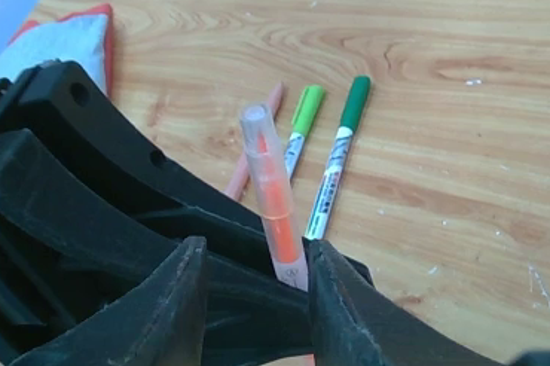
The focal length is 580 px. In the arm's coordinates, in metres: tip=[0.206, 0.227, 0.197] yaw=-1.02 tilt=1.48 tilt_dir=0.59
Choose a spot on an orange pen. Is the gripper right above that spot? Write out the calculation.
Orange pen: pixel (260, 140)
Spot straight below the gripper: (284, 290)
Offset right in the picture ≈ 0.015 m (as if seen from straight overhead; perspective puts the point's pixel left of the landing spot)
Offset up in the picture ≈ 0.019 m
Picture right, in the arm's axes = (cos(yaw), sin(yaw)) = (cos(-1.02), sin(-1.02)) = (0.523, -0.852)
Picture up, in the arm's axes = (-sin(yaw), cos(yaw)) = (0.852, 0.523)
Move = offset right * picture right + offset up * picture up = 0.015 * (0.523, -0.852) + 0.019 * (0.852, 0.523) = (0.024, -0.003) m
Target = tip + move = (0.206, 0.227) + (0.024, -0.003) = (0.230, 0.224) m
Length of the move = sqrt(0.024^2 + (-0.003)^2) = 0.024 m
Lined up (within 0.02 m)? 0.024 >= 0.02, so no
